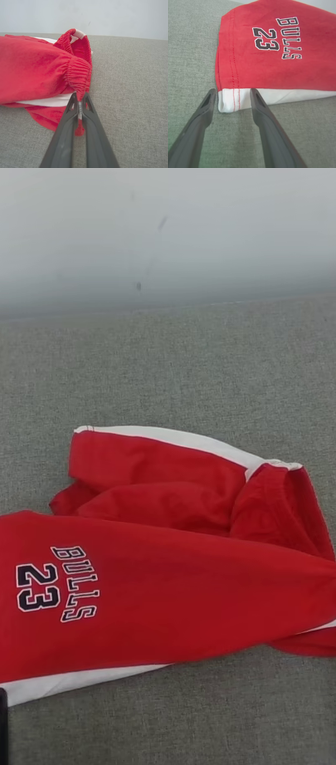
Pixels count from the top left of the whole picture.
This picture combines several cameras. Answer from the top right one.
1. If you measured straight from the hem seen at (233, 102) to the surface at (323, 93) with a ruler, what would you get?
around 12.1 centimeters
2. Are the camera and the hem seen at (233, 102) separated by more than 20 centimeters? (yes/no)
no
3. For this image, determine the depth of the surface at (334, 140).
around 13.8 centimeters
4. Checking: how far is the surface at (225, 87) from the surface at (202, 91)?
around 2.3 centimeters
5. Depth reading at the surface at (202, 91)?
around 10.4 centimeters
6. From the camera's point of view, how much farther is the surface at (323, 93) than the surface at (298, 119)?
around 2.9 centimeters
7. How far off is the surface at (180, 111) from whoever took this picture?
around 8.6 centimeters
